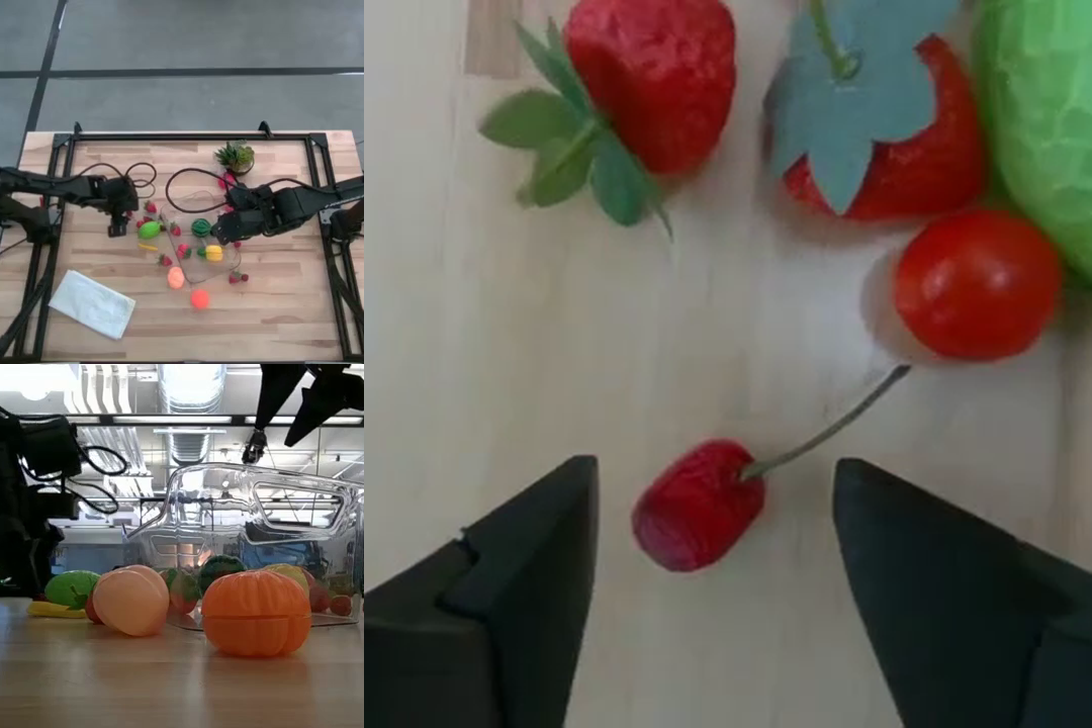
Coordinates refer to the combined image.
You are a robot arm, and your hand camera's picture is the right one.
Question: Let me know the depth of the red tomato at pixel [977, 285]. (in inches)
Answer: That's 4.0 in.

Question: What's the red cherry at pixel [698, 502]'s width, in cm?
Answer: It measures about 1.7 cm.

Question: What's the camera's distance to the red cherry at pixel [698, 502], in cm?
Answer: Looks like 11.1 cm.

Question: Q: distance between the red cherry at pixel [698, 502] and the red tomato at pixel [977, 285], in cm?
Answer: I get 5.7 cm.

